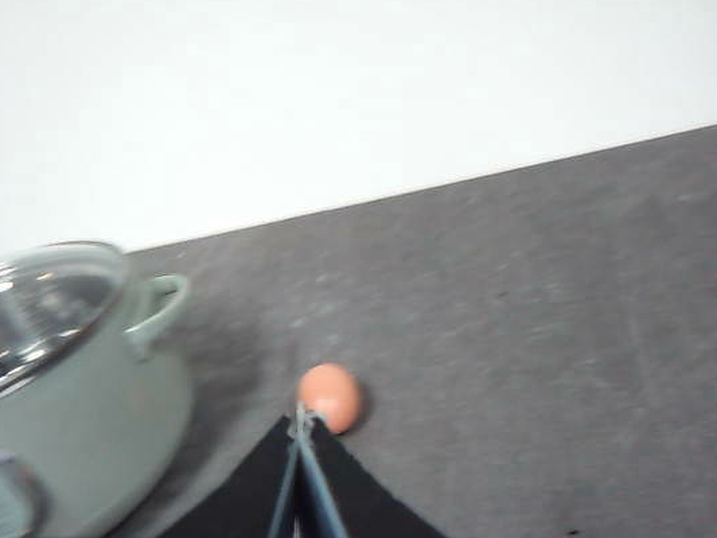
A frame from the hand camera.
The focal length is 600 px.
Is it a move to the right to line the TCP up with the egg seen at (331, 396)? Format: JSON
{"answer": true}
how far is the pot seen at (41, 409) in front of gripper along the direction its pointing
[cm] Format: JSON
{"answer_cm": 17.9}
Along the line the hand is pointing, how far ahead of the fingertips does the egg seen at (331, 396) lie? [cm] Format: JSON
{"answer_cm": 24.7}
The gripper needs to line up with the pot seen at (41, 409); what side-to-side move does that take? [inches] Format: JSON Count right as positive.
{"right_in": -5.7}
